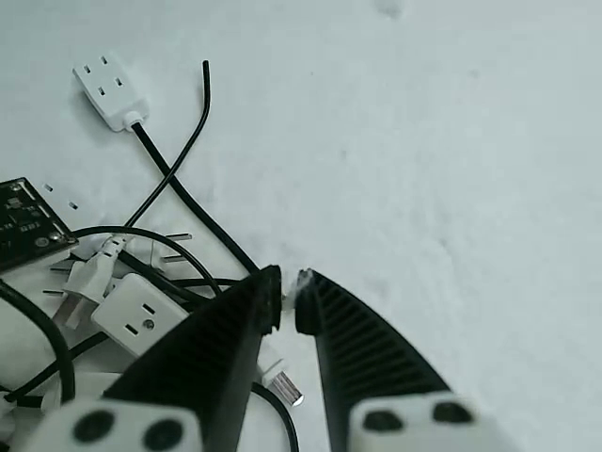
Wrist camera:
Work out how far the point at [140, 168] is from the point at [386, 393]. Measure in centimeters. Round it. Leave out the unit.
23
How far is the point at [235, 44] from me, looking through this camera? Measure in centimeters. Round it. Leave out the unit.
30
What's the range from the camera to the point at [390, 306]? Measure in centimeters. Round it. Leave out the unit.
23
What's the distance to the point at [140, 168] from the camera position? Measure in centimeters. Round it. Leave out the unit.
27
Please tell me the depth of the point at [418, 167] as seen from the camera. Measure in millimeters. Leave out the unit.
262
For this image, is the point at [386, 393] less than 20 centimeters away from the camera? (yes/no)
yes
